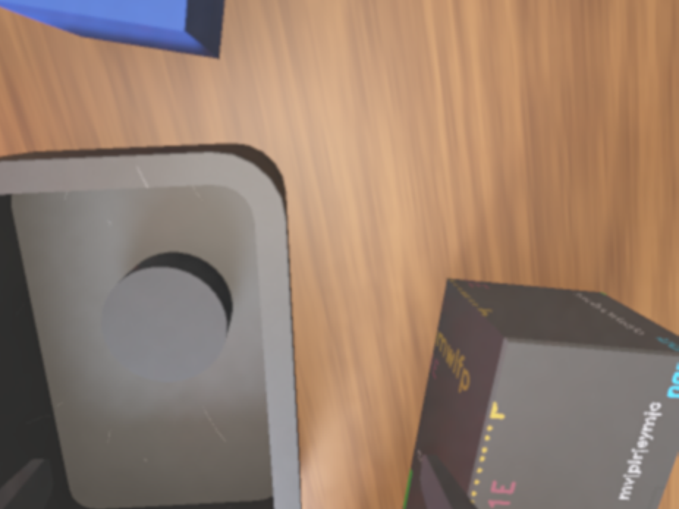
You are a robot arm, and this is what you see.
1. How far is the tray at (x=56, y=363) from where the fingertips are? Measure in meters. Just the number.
0.092
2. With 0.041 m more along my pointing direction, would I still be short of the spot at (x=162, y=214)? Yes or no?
yes
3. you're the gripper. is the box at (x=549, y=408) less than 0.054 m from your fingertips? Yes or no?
no
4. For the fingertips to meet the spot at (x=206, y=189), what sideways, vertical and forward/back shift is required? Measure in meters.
left by 0.014, up by 0.051 and forward by 0.063
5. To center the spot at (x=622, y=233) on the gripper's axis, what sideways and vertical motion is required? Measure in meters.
right by 0.123 and up by 0.035
